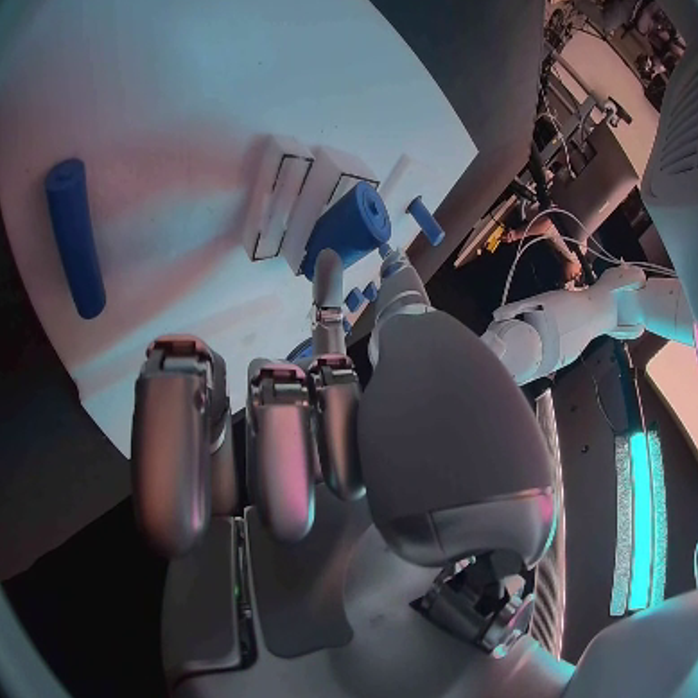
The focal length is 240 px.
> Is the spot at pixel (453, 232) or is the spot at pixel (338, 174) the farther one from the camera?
The spot at pixel (453, 232)
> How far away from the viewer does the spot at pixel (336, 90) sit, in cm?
9.0 cm
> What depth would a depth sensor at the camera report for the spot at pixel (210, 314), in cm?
14.9 cm
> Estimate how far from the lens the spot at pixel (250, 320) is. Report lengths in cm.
19.2 cm
